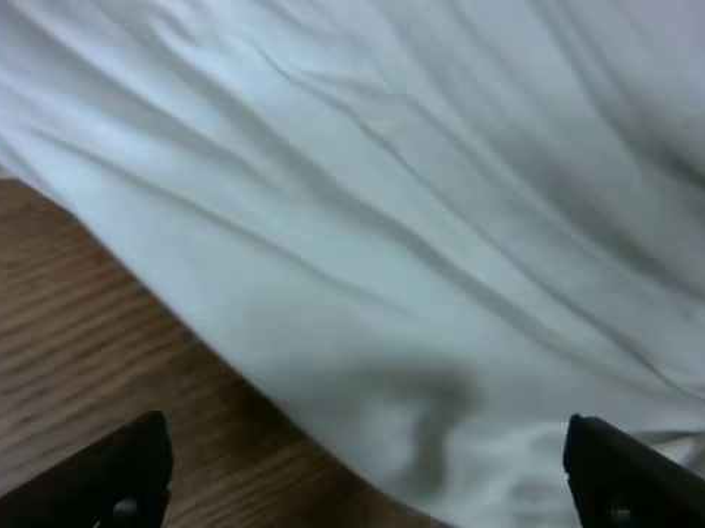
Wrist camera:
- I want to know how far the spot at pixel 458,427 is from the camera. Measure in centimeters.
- about 12.5 centimeters
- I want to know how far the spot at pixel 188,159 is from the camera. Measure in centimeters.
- about 11.8 centimeters
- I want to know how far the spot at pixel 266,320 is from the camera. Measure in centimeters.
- about 12.1 centimeters
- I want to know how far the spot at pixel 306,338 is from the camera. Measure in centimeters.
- about 12.1 centimeters
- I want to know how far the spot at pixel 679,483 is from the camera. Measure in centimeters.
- about 6.3 centimeters
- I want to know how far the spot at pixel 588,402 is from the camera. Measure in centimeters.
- about 12.9 centimeters
